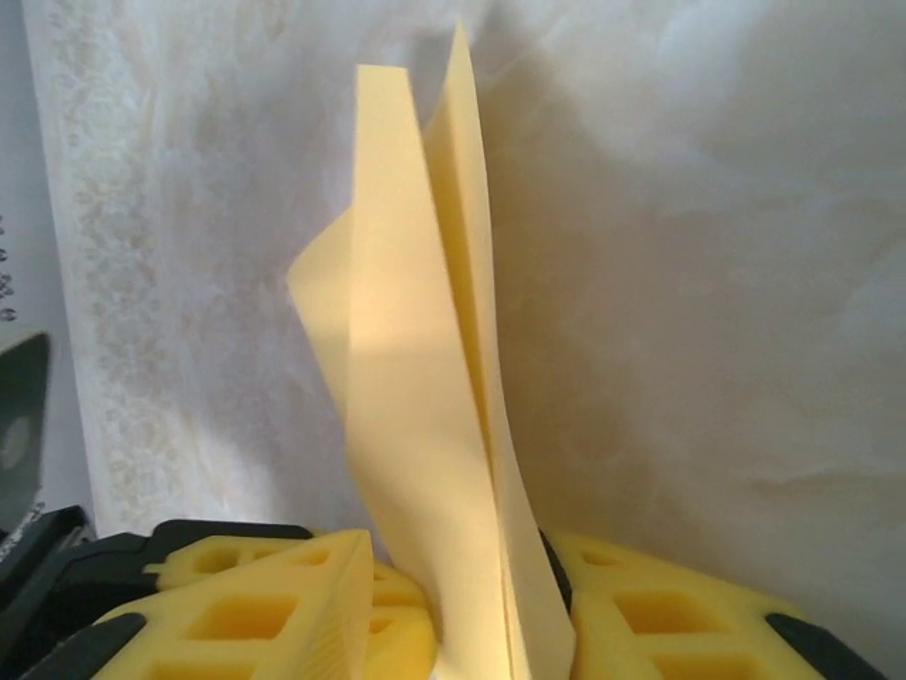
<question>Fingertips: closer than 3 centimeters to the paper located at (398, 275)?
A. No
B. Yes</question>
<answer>A</answer>
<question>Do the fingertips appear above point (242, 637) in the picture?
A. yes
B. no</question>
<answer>A</answer>
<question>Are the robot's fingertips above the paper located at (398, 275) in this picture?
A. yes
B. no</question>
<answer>B</answer>
